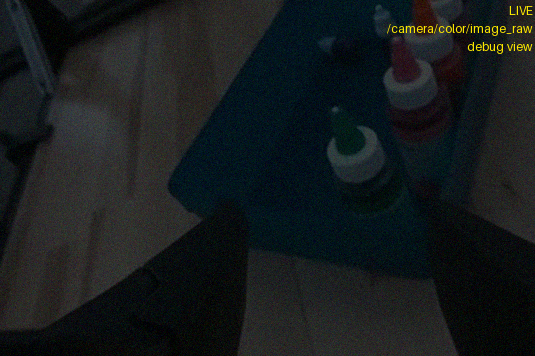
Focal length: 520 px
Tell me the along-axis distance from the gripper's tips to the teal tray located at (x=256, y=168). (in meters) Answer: About 0.285 meters.
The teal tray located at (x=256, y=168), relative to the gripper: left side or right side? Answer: Left.
